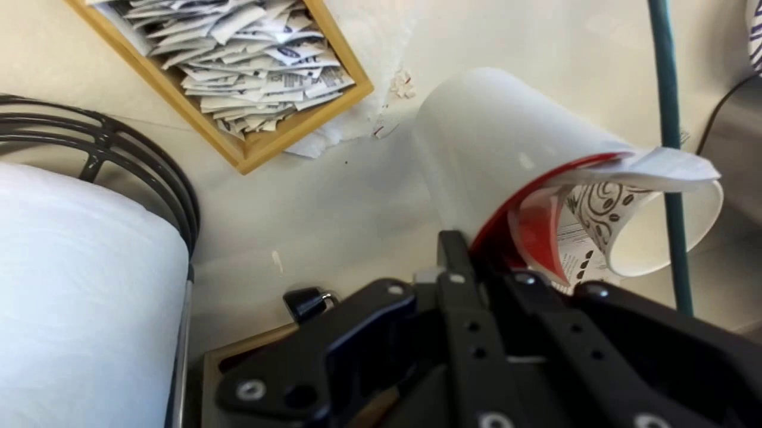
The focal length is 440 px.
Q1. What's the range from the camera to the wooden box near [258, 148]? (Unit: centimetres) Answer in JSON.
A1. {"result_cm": 24.5}

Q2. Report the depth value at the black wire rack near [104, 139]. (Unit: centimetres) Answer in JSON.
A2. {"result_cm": 25.7}

